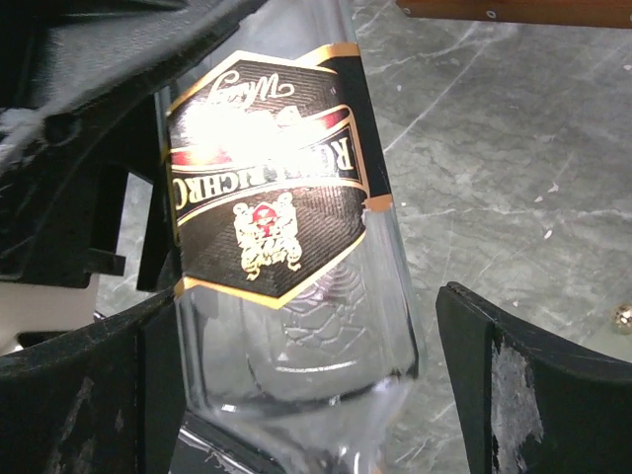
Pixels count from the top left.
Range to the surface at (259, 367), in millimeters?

111 mm

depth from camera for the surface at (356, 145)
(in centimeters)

11.5 cm

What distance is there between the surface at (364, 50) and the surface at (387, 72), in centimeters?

3.1 cm

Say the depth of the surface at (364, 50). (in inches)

15.8 in

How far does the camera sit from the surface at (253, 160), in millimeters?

116 mm

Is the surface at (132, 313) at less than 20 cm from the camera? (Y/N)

Y

